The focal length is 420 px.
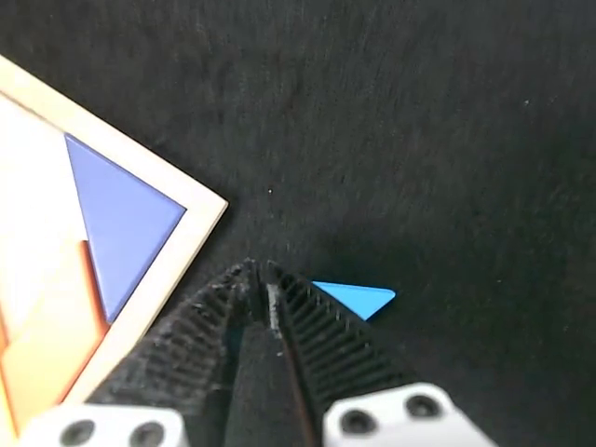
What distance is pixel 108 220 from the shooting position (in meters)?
0.151

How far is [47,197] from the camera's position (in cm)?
15.2

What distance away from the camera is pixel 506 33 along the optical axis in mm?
160

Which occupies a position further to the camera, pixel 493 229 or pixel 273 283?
pixel 493 229

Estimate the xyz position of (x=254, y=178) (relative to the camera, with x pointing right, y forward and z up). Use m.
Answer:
(-0.014, 0.157, 0.014)

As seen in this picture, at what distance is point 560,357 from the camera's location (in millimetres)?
164

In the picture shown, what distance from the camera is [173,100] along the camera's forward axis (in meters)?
0.155

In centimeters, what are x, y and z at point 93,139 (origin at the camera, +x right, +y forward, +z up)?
(-7.1, 15.1, 2.8)

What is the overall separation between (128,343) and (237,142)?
0.271 ft

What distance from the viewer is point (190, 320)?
0.338ft

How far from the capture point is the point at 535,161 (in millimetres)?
161

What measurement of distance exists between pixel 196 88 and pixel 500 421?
0.171m

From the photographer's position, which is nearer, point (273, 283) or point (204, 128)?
point (273, 283)

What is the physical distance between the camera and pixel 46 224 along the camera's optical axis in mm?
152

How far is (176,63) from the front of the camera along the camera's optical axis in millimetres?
155

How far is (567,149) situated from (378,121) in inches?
2.89

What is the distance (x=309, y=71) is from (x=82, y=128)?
0.084m

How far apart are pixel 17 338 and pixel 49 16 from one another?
4.55 inches

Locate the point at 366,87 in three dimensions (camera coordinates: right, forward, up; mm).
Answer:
(28, 158, 48)
